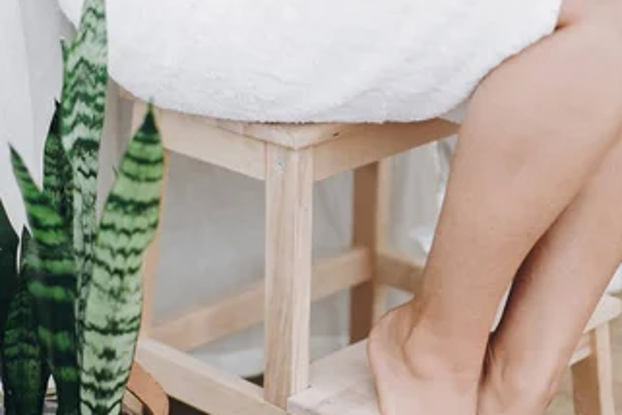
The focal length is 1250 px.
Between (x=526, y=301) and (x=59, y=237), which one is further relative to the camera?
(x=526, y=301)

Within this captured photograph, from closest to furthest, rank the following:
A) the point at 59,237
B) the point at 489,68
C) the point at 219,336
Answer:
the point at 59,237 → the point at 489,68 → the point at 219,336

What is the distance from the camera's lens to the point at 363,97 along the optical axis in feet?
3.53

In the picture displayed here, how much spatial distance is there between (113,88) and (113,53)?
0.78ft

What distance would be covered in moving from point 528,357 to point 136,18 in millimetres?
467

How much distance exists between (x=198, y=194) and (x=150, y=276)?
0.27 m

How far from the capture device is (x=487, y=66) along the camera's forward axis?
1.04 metres

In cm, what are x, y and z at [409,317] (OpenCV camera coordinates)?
(9, 10, 118)

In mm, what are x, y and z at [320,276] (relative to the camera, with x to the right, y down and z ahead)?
(12, 87, 1597)

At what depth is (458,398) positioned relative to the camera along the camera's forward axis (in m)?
1.14

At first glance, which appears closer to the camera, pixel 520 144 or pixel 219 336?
pixel 520 144

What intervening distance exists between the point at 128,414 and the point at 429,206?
84 cm

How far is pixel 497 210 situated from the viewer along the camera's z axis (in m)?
1.05

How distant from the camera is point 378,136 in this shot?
3.89 ft

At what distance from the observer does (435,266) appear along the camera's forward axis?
1099 mm

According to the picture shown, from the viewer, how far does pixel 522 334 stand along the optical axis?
1.14 meters

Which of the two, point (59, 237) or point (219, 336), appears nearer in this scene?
point (59, 237)

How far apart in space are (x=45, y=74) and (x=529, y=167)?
57 centimetres

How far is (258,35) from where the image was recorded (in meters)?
1.07

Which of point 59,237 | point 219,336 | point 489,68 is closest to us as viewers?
point 59,237

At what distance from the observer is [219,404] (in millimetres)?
1270

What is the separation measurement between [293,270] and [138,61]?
24cm

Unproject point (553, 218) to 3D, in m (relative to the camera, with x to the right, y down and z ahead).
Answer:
(0.20, 0.01, 1.06)
